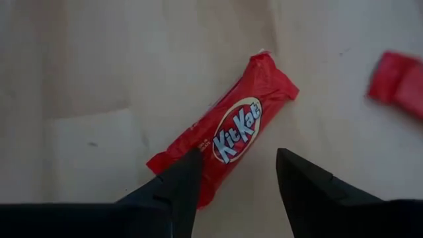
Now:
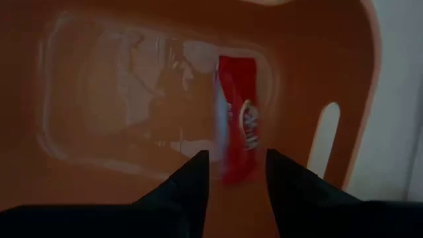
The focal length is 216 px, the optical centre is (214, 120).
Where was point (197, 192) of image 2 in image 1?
on the gripper
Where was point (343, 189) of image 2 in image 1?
on the gripper
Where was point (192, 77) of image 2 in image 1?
out of view
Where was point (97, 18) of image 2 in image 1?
out of view
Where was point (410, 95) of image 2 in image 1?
out of view
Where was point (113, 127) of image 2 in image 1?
out of view
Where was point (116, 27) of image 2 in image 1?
out of view
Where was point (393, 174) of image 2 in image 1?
out of view
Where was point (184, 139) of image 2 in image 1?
out of view
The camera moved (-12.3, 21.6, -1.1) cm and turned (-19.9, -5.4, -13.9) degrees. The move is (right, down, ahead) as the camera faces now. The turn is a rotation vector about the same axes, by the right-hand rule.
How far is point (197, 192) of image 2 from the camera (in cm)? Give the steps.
Match in image 1: it moves with the camera, so can't triangulate
Estimated depth ≈ 7.2 cm
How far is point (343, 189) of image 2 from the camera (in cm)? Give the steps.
Match in image 1: it moves with the camera, so can't triangulate
Estimated depth ≈ 9.2 cm
